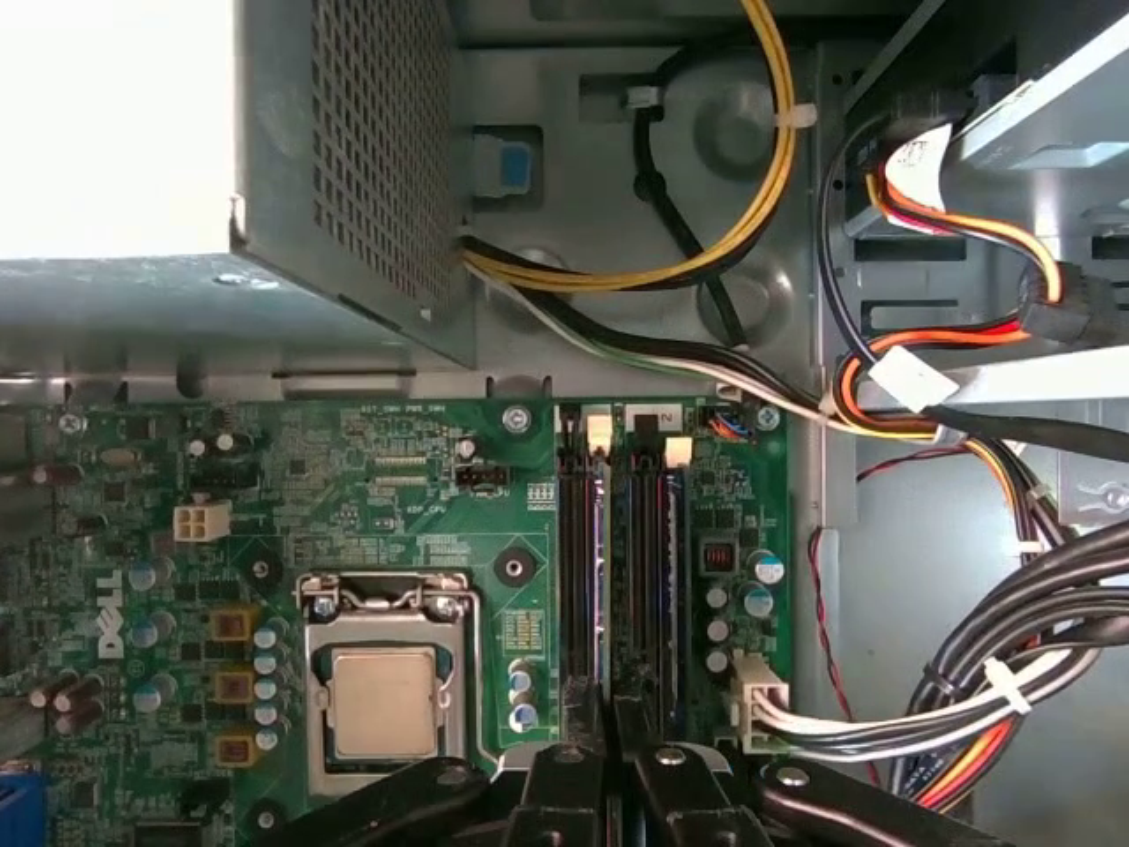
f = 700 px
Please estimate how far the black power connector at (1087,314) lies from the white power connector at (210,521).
~211 millimeters
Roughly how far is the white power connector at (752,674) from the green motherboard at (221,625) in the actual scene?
~149 millimeters
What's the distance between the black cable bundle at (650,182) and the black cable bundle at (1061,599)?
~150 millimeters
